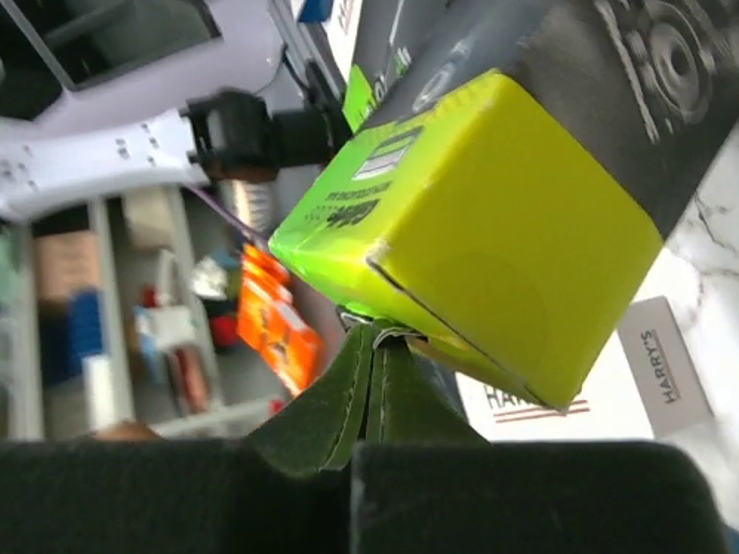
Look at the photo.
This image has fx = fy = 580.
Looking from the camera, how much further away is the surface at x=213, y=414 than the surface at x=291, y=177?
1305 mm
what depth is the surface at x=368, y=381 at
104 mm
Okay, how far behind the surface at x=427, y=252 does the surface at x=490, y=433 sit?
256 mm
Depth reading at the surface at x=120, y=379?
2193 mm
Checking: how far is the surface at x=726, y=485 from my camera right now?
239 mm
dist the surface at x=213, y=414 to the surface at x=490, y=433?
1963 mm
